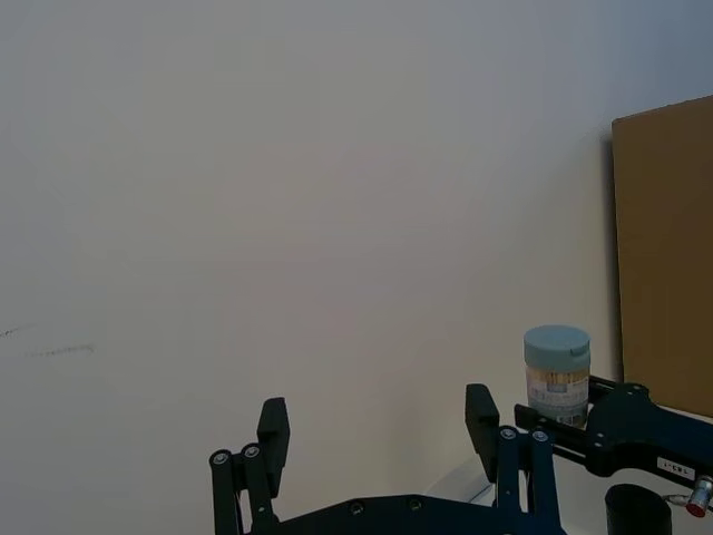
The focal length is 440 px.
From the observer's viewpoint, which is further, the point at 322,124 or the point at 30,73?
the point at 322,124

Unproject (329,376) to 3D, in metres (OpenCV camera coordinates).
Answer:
(-0.032, 0.124, 0.471)

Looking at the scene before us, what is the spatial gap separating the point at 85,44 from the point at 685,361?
958 mm

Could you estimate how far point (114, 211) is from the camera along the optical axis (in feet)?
1.14

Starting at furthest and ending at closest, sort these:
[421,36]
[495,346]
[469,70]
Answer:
1. [495,346]
2. [469,70]
3. [421,36]

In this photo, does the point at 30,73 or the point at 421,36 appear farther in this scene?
the point at 421,36

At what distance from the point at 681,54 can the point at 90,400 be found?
53.13 inches

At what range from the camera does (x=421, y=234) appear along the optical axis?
0.55 m

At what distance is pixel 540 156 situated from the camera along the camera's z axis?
27.28 inches

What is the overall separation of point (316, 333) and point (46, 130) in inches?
11.43

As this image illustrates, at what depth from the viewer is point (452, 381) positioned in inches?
23.16

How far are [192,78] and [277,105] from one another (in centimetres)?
8.2

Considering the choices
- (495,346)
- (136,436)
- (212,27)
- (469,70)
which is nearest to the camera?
(136,436)

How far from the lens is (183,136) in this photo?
37.8cm

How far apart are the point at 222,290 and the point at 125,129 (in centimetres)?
15.5

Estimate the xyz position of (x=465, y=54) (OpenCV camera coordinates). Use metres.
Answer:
(0.141, -0.274, 0.580)

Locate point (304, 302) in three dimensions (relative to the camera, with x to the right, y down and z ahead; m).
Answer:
(-0.055, 0.043, 0.453)

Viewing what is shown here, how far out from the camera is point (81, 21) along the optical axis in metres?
0.33

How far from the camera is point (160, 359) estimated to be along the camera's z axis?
0.37 meters

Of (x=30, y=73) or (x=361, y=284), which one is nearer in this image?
(x=30, y=73)

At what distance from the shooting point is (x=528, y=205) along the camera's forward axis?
67.9cm

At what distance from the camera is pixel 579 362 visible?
33.7 centimetres

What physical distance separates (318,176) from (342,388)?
230 millimetres
